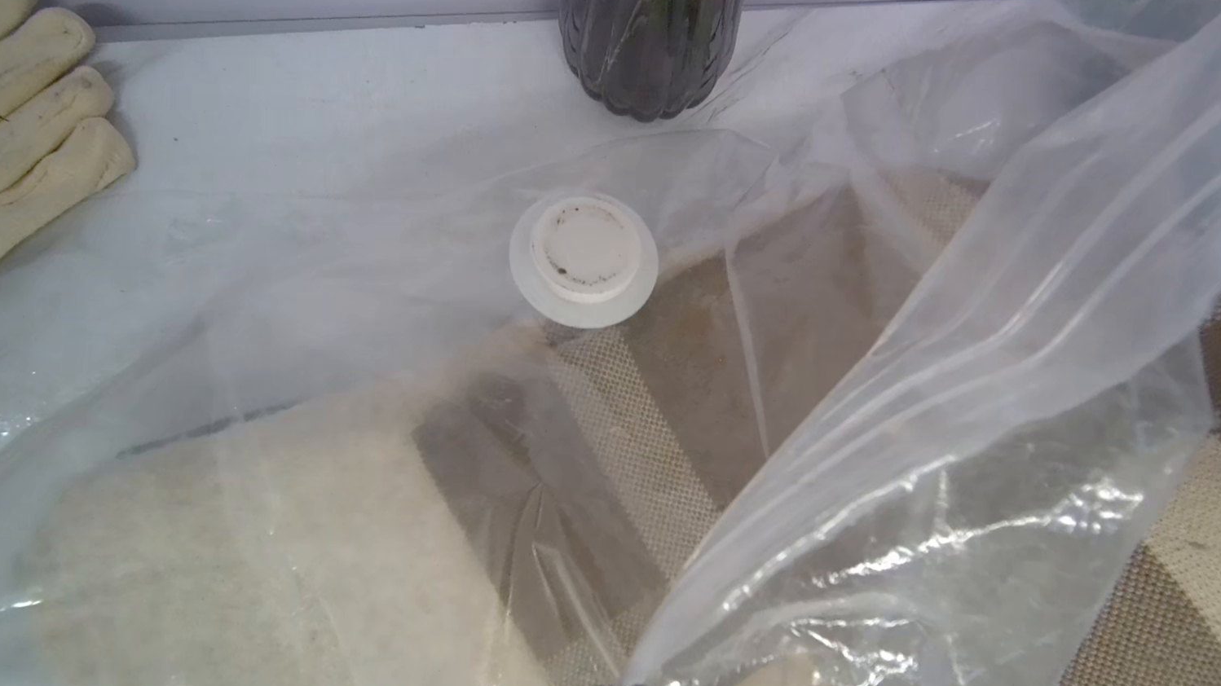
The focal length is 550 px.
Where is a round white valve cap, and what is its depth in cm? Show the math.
Pixel: (584, 248)
Edges: (510, 261), (657, 261)
Apparent span = 657 - 510 = 147 px
Real span ≈ 7.5 cm
Depth = focal length · real span / apparent span = 550 · 7.5 / 147 = 28.1 cm
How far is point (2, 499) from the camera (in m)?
0.250
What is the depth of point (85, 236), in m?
0.281
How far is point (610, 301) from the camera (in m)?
0.276
